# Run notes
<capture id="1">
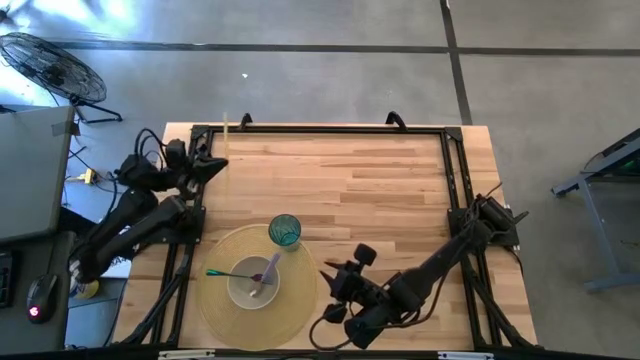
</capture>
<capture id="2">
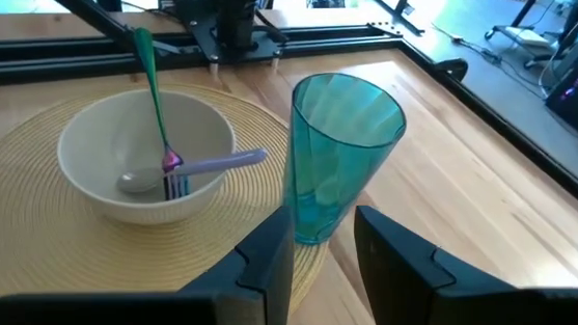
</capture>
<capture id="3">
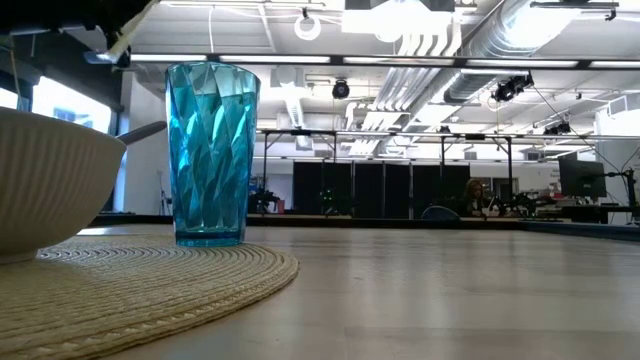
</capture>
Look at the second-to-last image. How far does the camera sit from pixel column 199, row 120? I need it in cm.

~35.8 centimeters.

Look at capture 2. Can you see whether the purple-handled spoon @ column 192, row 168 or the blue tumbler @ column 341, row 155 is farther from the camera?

The purple-handled spoon.

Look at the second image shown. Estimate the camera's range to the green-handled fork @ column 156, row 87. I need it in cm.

~35.4 centimeters.

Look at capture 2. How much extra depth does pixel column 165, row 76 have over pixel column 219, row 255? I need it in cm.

~17.4 centimeters.

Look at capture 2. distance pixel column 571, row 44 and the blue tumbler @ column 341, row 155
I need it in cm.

~373.6 centimeters.

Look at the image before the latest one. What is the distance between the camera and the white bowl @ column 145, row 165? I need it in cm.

~37.9 centimeters.

